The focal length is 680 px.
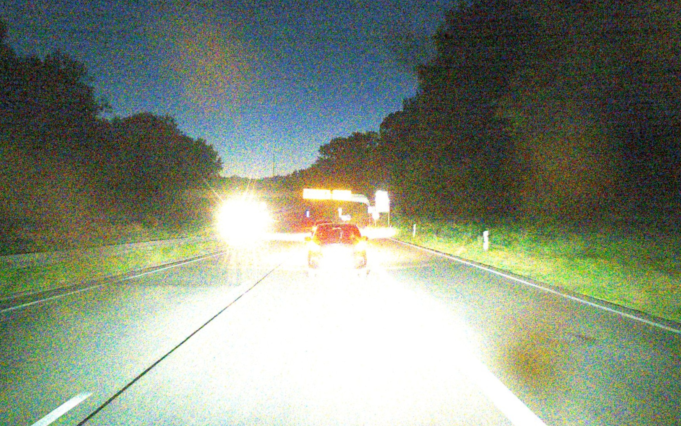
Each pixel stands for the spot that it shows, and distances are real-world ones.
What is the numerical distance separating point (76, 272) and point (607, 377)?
14.4 metres

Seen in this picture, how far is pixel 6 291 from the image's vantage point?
1390 cm

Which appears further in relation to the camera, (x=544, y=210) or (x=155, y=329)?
(x=544, y=210)

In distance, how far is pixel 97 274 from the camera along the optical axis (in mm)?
19202

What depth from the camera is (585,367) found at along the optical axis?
710cm

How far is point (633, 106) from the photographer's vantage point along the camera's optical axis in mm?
19882

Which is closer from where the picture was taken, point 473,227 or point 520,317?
point 520,317

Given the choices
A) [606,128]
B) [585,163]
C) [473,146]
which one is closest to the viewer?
[606,128]

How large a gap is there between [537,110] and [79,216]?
49453mm

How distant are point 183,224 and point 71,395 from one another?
31245 mm

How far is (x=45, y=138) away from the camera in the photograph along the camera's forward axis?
210ft

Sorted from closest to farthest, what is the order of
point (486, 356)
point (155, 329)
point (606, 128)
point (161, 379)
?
point (161, 379)
point (486, 356)
point (155, 329)
point (606, 128)

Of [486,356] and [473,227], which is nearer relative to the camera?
[486,356]

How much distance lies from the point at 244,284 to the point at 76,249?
239 inches

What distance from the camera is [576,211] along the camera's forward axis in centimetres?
2423

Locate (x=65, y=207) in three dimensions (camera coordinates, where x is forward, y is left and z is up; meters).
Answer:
(63.81, 25.69, 0.50)

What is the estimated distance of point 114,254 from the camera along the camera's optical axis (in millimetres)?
21915

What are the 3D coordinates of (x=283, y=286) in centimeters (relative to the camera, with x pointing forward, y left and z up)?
(1649, 138, -171)

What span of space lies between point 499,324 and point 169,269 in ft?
50.2

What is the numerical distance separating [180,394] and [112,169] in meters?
72.1

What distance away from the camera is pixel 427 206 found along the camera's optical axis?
6086cm

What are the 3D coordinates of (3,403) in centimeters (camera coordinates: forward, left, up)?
(583, 288, -155)

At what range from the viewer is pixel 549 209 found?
26970 mm
